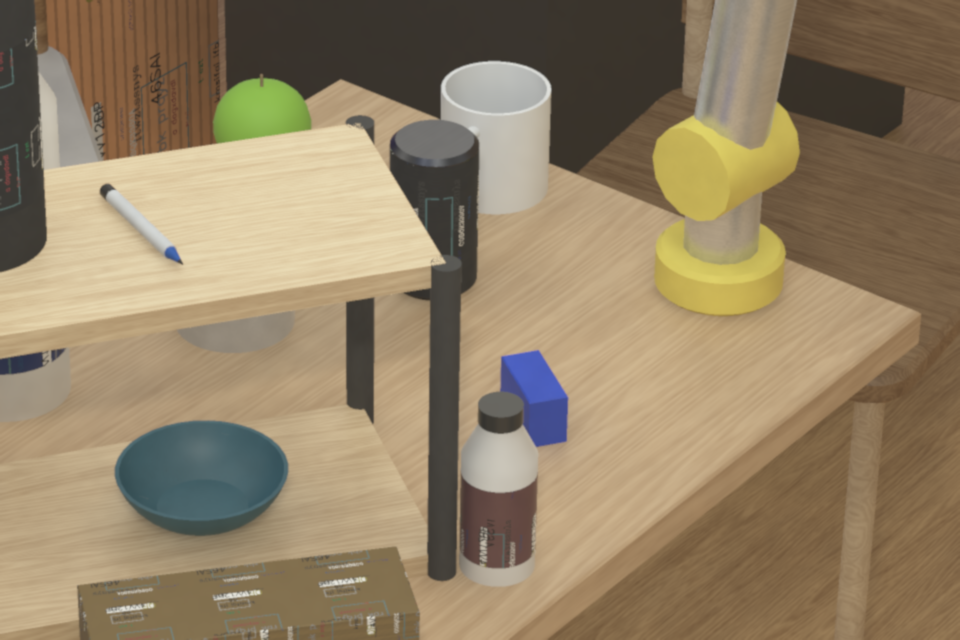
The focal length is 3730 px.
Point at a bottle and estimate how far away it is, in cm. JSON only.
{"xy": [498, 495], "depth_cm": 243.9}
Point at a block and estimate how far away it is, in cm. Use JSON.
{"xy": [537, 396], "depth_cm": 260.0}
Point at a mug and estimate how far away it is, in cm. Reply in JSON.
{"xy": [503, 130], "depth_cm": 284.0}
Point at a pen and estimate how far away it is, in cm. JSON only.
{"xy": [140, 222], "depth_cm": 237.8}
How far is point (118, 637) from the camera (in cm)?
231.0
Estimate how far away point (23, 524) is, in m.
2.502
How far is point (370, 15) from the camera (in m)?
4.139
